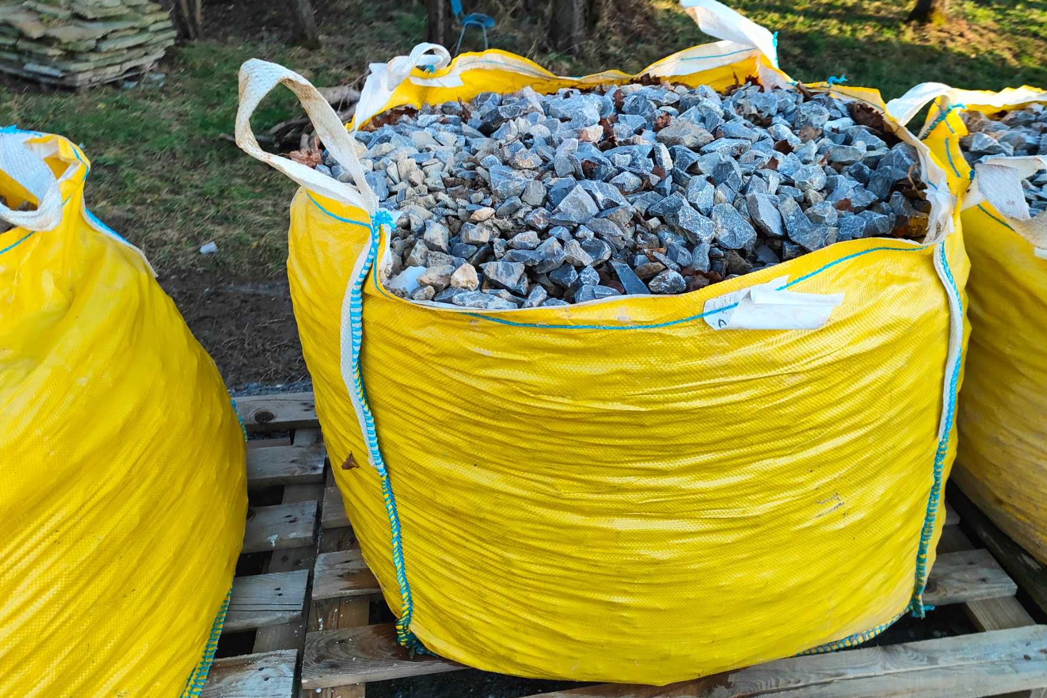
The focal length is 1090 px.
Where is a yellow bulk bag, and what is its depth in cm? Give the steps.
Position in the image: (628, 425)
Edges: (302, 330), (937, 514)
Span in the image = √((937 - 302)² + (514 - 330)²) = 661 px
Actual span ≈ 83.4 cm
Depth = focal length × actual span / span in the image = 1090 × 83.4 / 661 = 137.5 cm
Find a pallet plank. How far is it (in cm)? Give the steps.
Position in the image: (939, 586)
Edges: (316, 574), (1010, 580)
Span in the image = √((1010 - 316)² + (580 - 574)²) = 694 px
Actual span ≈ 106.9 cm
Depth = focal length × actual span / span in the image = 1090 × 106.9 / 694 = 167.9 cm
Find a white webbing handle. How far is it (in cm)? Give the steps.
Position in the image: (324, 130)
Edges: (240, 64), (373, 210)
Span in the image = √((373 - 240)² + (210 - 64)²) = 197 px
Actual span ≈ 24.4 cm
Depth = focal length × actual span / span in the image = 1090 × 24.4 / 197 = 135.0 cm
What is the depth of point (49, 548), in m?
1.30
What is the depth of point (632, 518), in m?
1.33
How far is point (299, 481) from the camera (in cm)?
189.0
